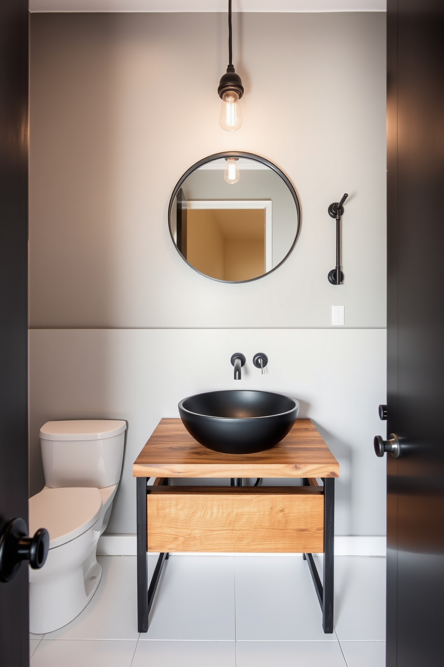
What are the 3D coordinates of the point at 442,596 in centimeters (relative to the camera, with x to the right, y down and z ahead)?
(37, 44, 65)

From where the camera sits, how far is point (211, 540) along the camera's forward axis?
135 cm

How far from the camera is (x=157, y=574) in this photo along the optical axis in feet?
5.08

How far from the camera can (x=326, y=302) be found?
1798 mm

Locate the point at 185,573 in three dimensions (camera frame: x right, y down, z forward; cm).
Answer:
(-16, 104, 168)

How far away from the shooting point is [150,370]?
5.93ft

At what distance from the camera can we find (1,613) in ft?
1.67

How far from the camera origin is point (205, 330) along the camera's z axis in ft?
5.88

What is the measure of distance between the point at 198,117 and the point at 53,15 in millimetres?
801

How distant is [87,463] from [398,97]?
1.65 metres

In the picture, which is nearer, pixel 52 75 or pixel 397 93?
pixel 397 93

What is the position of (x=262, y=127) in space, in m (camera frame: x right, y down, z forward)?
(0.18, -0.94, 1.77)

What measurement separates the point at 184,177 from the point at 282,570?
5.87 ft

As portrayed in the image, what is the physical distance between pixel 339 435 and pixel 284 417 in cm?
63

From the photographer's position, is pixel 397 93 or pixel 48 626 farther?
pixel 48 626

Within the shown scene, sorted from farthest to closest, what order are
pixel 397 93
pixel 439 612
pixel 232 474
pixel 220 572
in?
pixel 220 572
pixel 232 474
pixel 397 93
pixel 439 612

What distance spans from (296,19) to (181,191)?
36.4 inches

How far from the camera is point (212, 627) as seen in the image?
139cm

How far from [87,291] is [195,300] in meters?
0.51

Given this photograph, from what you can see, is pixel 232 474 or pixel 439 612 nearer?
pixel 439 612

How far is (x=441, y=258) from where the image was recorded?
67cm

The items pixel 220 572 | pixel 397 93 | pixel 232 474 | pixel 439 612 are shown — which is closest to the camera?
pixel 439 612

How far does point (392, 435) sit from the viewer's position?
89 cm
